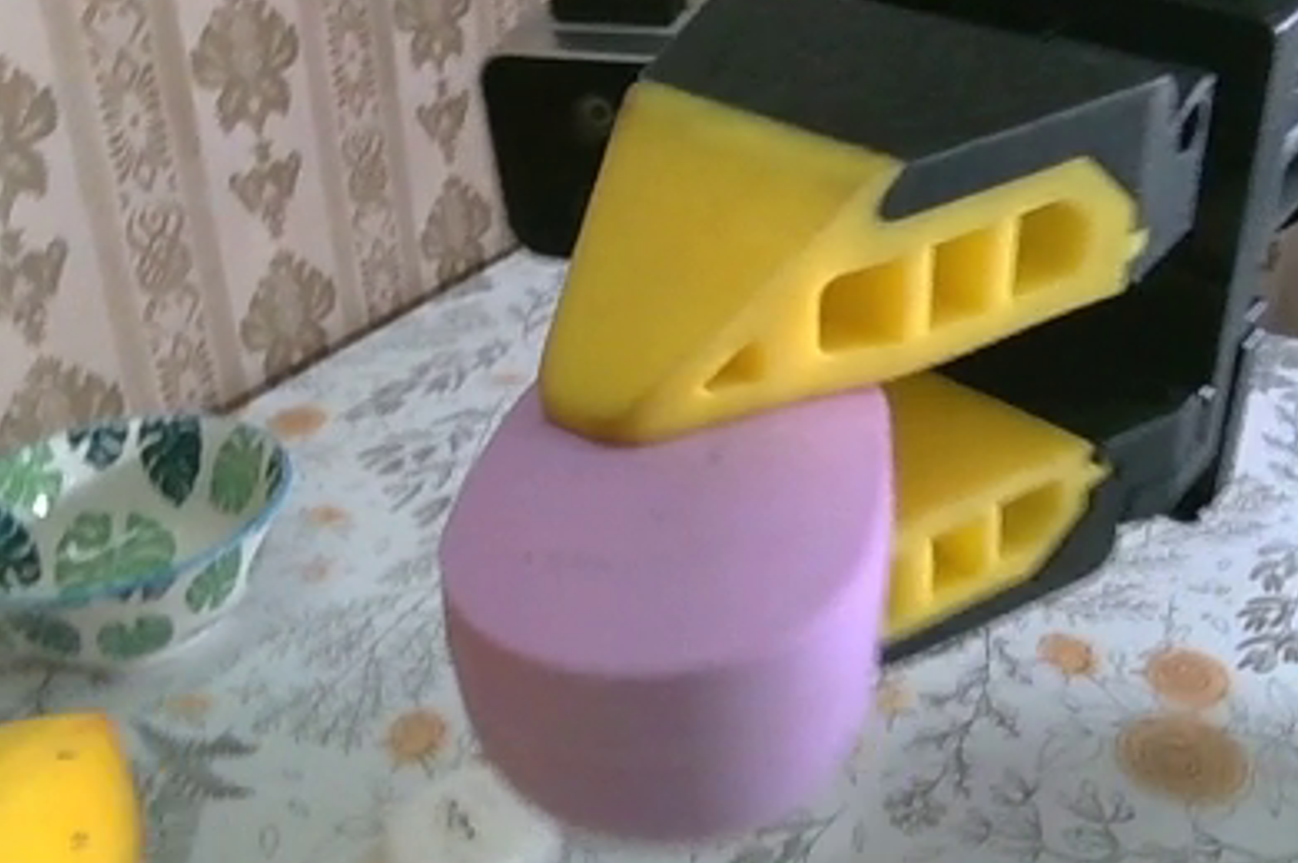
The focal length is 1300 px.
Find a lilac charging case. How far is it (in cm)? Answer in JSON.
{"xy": [665, 609], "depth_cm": 10.8}
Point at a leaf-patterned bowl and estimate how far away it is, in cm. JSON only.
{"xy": [104, 542], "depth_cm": 49.2}
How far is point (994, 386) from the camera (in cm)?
17.3
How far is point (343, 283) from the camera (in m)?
0.71
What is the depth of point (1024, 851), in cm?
36.7
